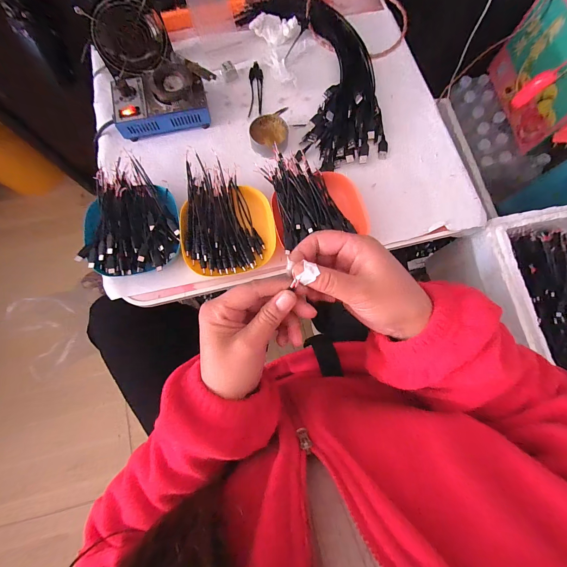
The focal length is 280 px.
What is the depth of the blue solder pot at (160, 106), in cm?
47.0
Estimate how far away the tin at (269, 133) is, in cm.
47.4
